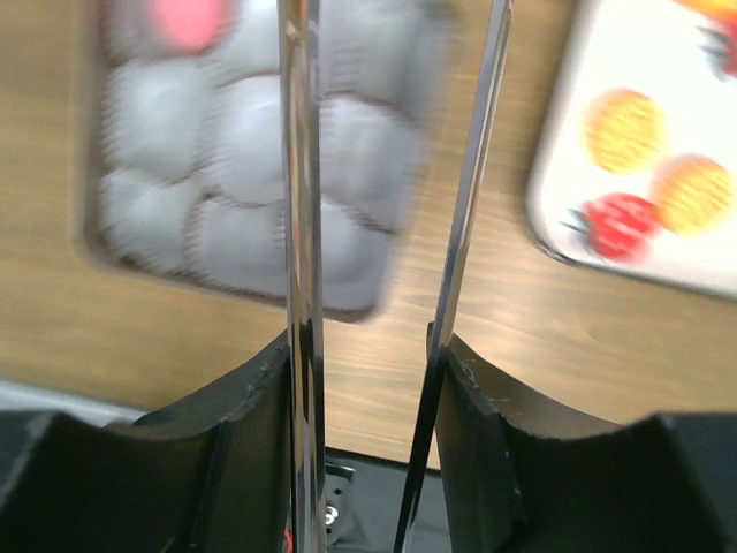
- From the gripper's fingertips, is the white strawberry-print tray at x=630, y=192 farther than 400mm away in a straight line? (yes/no)
= No.
- Quick check: is the orange cookie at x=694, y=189 to the right of the end effector? (yes/no)
= Yes.
- Is a 90mm forward movement of the gripper going to overshoot the orange cookie with the fingertips? (yes/no)
= No.
